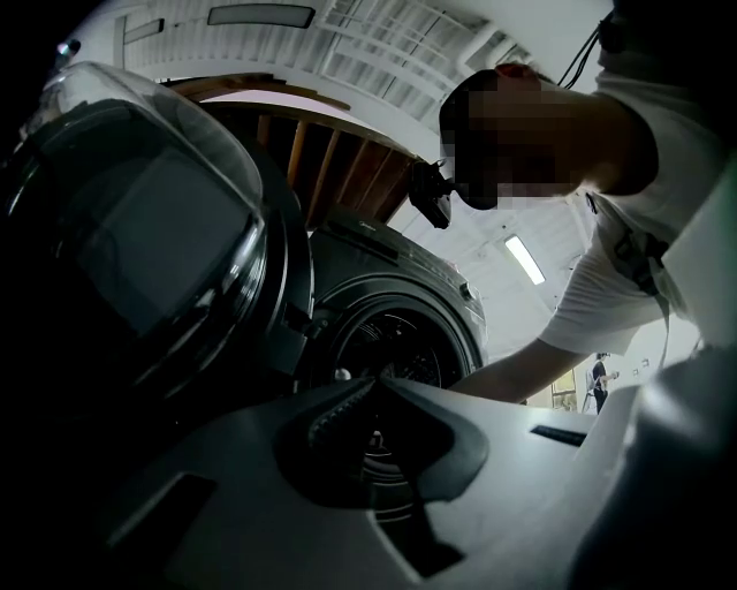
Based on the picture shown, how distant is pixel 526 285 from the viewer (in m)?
2.585

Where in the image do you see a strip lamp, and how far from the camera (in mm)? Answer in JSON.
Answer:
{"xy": [524, 258], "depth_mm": 1863}

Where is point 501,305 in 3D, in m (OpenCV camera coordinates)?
(2.927, 0.262, 3.316)

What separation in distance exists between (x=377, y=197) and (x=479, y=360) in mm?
1934

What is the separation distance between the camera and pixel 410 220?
200.2 cm

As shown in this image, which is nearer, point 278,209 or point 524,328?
point 278,209

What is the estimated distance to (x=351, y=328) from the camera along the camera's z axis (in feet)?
0.992

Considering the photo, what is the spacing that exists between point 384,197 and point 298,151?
1.038 metres

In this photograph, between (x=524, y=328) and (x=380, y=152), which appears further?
(x=524, y=328)

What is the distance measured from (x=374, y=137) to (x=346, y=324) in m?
1.554

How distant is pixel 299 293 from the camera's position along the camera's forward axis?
21.6 cm

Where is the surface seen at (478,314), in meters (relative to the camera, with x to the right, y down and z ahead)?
(0.366, 0.067, 0.527)

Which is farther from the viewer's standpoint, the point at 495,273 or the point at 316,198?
the point at 495,273

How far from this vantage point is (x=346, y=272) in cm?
34.7

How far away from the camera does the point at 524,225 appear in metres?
1.777

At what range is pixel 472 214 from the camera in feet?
6.275

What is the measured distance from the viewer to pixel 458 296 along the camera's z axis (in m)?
0.496

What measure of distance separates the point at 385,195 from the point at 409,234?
2.481ft
